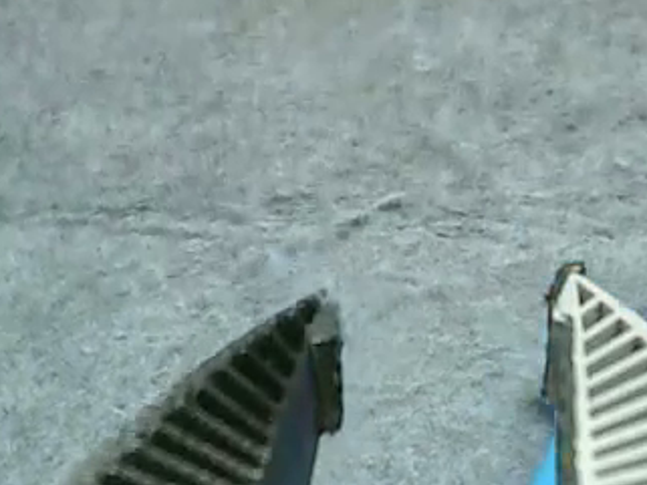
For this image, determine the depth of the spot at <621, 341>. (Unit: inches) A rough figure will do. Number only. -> 4
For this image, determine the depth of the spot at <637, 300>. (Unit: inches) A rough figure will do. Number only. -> 9
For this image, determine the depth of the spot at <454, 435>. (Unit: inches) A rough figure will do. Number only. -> 9
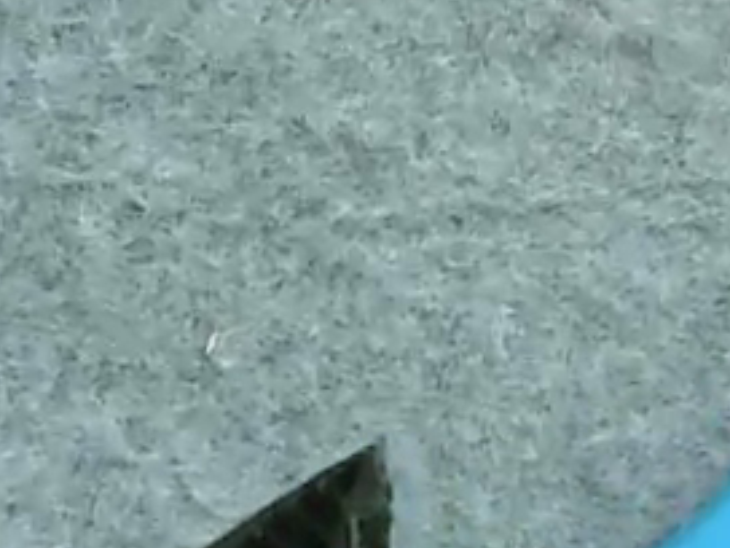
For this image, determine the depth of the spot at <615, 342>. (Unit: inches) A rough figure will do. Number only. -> 7
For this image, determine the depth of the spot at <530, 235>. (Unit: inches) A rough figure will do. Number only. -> 7
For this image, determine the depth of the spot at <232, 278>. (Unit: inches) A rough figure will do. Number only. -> 7
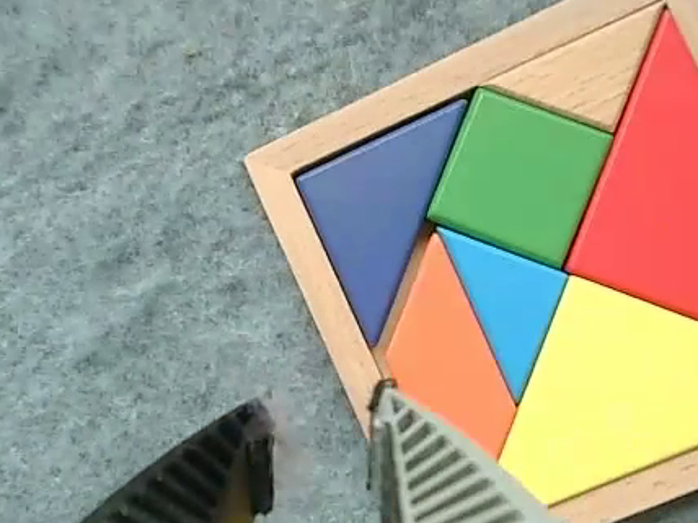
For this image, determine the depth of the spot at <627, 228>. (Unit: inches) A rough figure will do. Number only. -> 7
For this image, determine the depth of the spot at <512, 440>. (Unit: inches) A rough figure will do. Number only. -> 7
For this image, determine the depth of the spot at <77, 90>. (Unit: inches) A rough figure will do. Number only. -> 8
